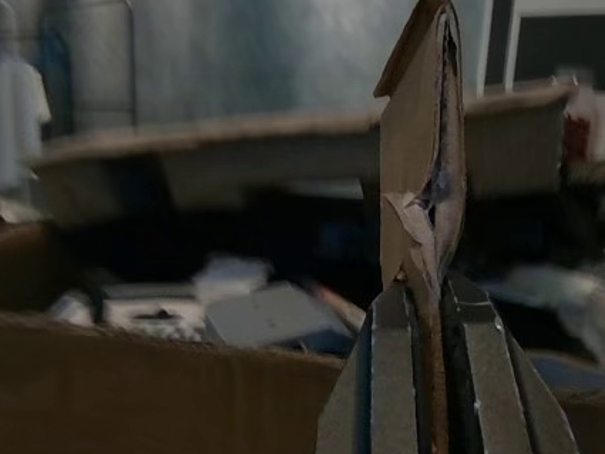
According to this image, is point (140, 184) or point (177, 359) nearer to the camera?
point (177, 359)

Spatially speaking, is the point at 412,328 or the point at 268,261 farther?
the point at 268,261

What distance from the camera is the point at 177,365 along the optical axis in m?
0.21

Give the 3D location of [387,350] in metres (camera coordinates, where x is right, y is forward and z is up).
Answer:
(0.012, 0.078, -0.017)

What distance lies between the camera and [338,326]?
25.5cm

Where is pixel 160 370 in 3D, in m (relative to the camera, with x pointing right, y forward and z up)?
(-0.050, 0.216, -0.052)

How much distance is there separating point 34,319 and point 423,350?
19.0cm

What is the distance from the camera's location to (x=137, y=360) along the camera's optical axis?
8.56 inches

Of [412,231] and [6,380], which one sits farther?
[6,380]

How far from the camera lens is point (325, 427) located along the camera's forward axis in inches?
2.93

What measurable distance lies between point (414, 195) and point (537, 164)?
19.1 centimetres

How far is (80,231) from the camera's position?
367 millimetres

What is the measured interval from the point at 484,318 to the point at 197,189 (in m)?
0.28

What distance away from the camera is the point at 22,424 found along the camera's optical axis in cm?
23.8

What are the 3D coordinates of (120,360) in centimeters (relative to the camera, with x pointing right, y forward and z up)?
(-6.5, 21.9, -4.8)

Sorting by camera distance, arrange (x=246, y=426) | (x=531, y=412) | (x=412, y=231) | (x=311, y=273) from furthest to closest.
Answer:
(x=311, y=273), (x=246, y=426), (x=412, y=231), (x=531, y=412)

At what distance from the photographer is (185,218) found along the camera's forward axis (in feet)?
1.14

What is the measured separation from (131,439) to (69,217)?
0.18m

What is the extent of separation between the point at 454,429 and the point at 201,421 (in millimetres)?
162

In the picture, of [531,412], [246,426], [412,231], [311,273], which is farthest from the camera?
[311,273]

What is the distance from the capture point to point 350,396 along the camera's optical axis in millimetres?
76

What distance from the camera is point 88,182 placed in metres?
0.36

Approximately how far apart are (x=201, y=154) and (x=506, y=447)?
286 mm
